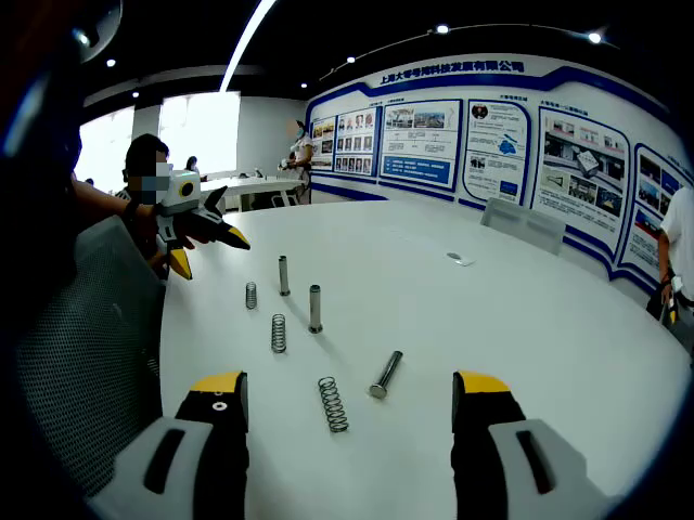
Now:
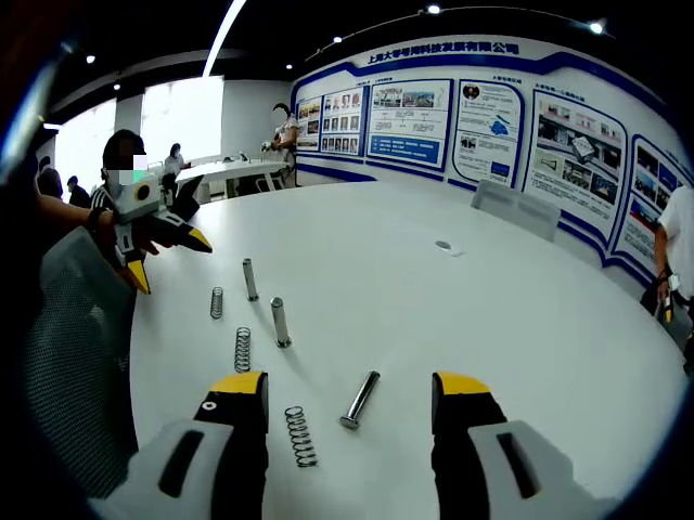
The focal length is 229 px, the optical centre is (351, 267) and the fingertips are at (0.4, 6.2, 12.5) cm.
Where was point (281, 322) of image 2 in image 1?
[317, 307]
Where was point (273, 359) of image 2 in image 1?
[305, 342]
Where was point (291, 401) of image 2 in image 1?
[323, 374]
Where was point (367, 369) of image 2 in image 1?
[391, 350]
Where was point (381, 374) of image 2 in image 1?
[403, 355]
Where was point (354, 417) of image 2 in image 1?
[383, 385]
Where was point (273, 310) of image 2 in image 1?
[311, 295]
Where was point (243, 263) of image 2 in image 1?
[279, 260]
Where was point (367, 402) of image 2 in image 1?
[393, 374]
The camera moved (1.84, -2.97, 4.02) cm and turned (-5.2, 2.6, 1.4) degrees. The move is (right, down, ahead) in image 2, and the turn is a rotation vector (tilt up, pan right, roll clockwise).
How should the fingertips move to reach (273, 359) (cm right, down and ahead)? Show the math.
Match in image 1: (305, 342)
Lens distortion: too large to triangulate
Estimated depth: about 20.6 cm
Right of the camera: about -7.7 cm
Down from the camera: about 9.1 cm
Offset = (right, down, depth) - fingertips = (-7.7, 9.1, 20.6) - (0.4, 6.2, 12.5) = (-8.1, 2.9, 8.1) cm
Between the fingers? no
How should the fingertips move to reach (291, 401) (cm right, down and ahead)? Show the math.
Match in image 1: (323, 374)
Lens distortion: too large to triangulate
Estimated depth: about 16.9 cm
Right of the camera: about -5.2 cm
Down from the camera: about 11.6 cm
Offset = (right, down, depth) - fingertips = (-5.2, 11.6, 16.9) - (0.4, 6.2, 12.5) = (-5.6, 5.4, 4.4) cm
Between the fingers? no
